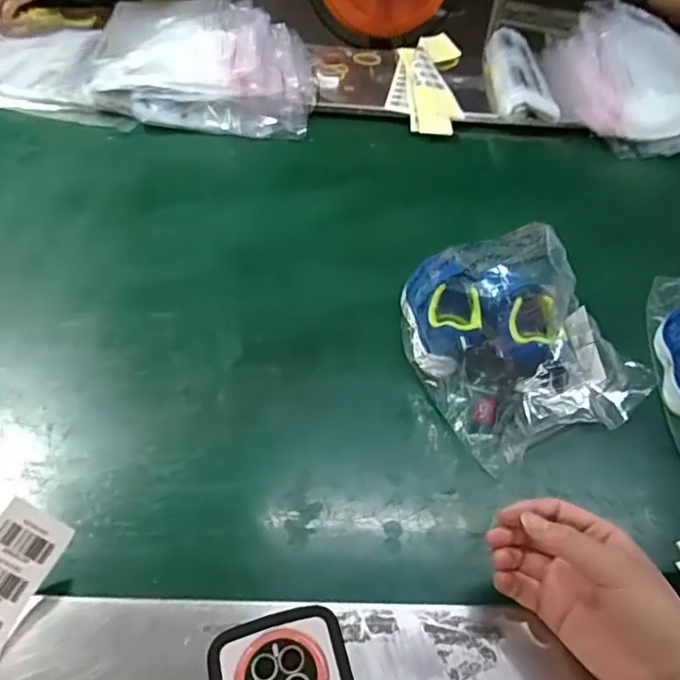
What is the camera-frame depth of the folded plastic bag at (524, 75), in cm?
106.9
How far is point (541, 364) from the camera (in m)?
0.511
